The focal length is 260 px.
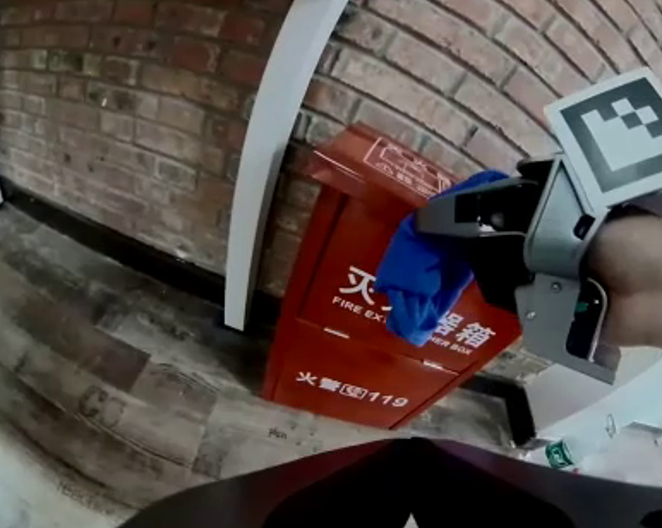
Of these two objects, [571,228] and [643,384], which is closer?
[571,228]

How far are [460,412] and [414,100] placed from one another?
2.720 ft

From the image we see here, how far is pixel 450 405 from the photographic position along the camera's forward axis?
2.184 ft

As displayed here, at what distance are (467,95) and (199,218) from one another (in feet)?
1.887

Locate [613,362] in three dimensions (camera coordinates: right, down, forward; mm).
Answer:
(162, 52, 86)

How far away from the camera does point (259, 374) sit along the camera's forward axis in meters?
0.606

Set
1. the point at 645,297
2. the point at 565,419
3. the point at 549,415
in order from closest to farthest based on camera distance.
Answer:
the point at 645,297 → the point at 565,419 → the point at 549,415

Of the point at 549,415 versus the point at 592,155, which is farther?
the point at 549,415

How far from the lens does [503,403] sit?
0.714 metres

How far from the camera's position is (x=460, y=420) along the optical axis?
0.630 metres

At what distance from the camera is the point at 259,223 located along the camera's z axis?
1.623ft

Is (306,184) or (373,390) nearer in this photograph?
(373,390)

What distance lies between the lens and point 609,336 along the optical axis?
3.39 inches

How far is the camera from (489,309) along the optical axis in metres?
0.282

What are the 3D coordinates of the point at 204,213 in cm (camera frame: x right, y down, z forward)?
(-27.8, -11.5, 58.8)

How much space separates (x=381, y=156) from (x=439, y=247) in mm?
145

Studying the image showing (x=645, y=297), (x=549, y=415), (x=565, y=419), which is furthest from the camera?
(x=549, y=415)

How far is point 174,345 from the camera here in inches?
23.62

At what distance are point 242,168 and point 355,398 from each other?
1.522 feet

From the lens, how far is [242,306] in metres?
0.611

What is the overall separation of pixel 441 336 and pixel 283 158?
41.1 centimetres

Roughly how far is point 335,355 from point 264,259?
1.019 feet

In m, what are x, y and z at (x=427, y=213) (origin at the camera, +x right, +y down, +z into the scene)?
(0.072, -0.041, 0.191)
